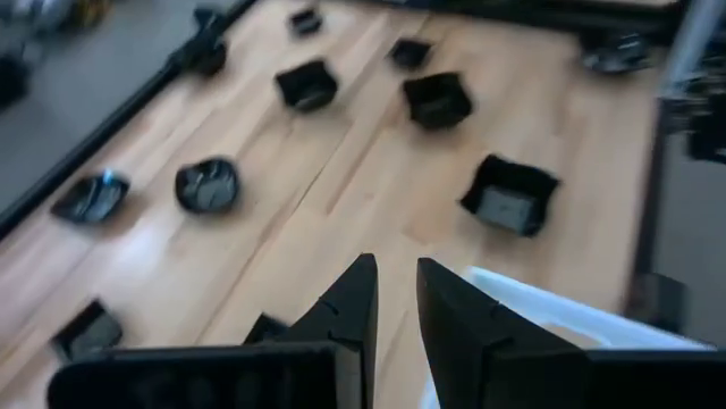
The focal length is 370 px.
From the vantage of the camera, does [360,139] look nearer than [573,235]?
No

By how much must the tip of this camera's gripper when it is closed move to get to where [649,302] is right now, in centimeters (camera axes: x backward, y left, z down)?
(-20.4, -23.4, 6.3)

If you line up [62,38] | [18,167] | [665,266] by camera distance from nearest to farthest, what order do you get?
[665,266], [18,167], [62,38]

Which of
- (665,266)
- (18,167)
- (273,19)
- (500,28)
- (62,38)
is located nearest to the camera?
(665,266)

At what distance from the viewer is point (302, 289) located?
40.2 centimetres

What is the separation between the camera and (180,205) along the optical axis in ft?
1.502

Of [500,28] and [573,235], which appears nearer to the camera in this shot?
[573,235]

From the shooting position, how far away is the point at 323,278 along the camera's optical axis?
1.330ft

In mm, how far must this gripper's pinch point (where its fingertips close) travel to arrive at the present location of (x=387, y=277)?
292

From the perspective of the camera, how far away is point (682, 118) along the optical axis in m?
0.468

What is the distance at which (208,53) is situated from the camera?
0.631 metres

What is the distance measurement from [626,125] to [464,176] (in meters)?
0.221

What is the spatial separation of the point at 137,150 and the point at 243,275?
0.977ft

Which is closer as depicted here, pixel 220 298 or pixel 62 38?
pixel 220 298

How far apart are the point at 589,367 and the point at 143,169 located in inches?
23.98

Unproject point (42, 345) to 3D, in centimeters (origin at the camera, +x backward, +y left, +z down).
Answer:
(-40.4, 36.0, 15.3)

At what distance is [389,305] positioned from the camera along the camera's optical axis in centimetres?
38.0

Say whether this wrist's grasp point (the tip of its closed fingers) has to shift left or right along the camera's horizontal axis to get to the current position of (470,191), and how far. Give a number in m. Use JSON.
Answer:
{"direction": "right", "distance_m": 0.108}

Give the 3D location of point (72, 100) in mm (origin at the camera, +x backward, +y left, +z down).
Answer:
(-2113, 1711, -623)

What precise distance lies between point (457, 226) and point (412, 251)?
60mm

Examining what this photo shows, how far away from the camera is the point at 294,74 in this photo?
0.558 metres

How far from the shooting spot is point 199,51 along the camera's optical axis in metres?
0.634

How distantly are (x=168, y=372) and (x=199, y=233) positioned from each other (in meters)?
0.465

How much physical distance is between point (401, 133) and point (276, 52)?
0.301 metres

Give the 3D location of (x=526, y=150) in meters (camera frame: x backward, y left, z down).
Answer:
(-0.463, -0.203, -0.072)

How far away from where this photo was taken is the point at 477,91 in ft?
1.739

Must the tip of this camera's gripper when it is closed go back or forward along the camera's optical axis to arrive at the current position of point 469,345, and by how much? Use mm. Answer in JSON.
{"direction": "back", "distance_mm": 44}
